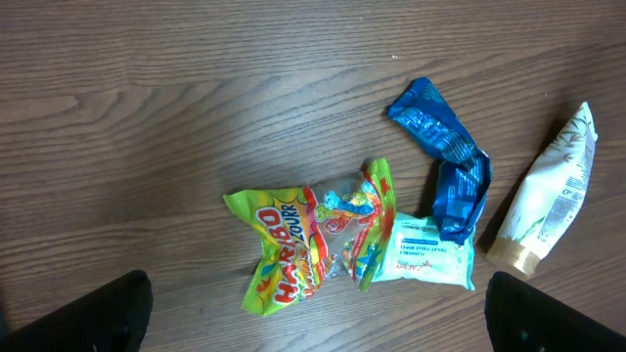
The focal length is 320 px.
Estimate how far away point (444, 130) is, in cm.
31.9
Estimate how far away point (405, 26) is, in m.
0.339
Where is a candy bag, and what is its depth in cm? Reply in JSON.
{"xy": [428, 259], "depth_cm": 34.0}
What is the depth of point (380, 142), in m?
0.349
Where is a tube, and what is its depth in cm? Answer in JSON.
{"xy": [544, 209], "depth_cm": 34.9}
